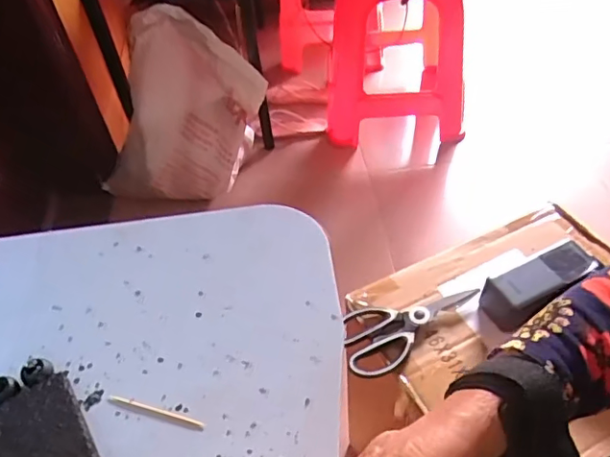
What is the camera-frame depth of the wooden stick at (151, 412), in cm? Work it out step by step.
Edges: (108, 397), (204, 426)
Real span parallel to the image plane ≈ 5.8 cm
Span in pixels = √((204 - 108)² + (426 - 397)²) = 100 px
Focal length ≈ 550 px
Depth = focal length × real span / span in pixels = 550 × 5.8 / 100 = 31.9 cm
